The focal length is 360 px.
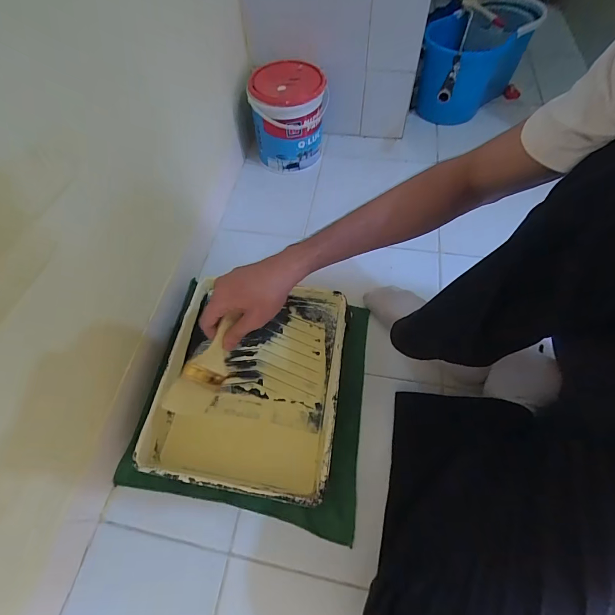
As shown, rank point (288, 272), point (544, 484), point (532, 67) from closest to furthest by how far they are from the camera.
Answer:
1. point (288, 272)
2. point (544, 484)
3. point (532, 67)

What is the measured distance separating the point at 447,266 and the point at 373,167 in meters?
0.381

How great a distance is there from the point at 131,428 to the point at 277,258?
421mm

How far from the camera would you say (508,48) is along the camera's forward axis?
34.80 inches

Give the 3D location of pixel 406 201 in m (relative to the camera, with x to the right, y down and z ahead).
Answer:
(0.113, -0.123, 0.412)

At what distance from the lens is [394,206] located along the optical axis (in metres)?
0.415

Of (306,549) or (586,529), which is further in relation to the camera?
(306,549)

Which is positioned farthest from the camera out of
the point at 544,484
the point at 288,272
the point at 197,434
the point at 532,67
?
the point at 532,67

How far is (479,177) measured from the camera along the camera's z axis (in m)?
0.397

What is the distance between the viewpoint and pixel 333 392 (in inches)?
22.24

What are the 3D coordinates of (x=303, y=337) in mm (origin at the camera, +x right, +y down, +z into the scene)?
(-8, 52, 646)

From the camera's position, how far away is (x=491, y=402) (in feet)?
1.874

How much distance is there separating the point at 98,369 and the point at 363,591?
52.9cm

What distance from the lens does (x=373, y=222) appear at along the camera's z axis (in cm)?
41.8

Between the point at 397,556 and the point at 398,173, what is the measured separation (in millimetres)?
898

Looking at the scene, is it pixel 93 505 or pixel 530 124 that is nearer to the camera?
pixel 530 124

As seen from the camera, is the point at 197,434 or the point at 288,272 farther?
the point at 197,434

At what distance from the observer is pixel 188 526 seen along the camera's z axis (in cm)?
53.9

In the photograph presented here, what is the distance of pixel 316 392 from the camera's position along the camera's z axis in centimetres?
60.8

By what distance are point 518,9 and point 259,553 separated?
1390 mm

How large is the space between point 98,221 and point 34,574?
1.603ft

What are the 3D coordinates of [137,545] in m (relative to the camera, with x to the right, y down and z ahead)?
(-0.250, 0.347, 0.533)

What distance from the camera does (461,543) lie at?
44.7 centimetres
